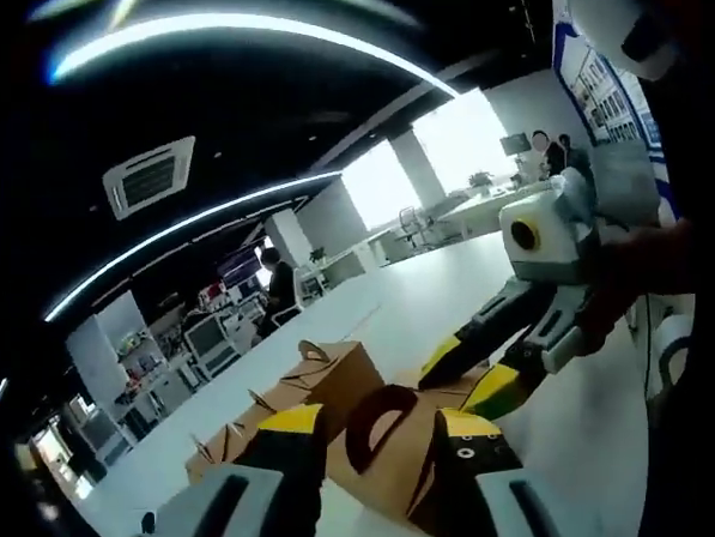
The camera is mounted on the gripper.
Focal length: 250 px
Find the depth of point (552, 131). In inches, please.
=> 101.1 in
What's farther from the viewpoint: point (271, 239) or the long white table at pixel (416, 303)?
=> Point (271, 239)
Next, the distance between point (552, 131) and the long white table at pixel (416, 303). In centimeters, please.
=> 408.3 cm
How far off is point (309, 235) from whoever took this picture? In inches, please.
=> 252.1 in
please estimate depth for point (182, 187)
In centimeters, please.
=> 223.2 cm
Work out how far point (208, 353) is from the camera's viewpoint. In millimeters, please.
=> 2127 mm
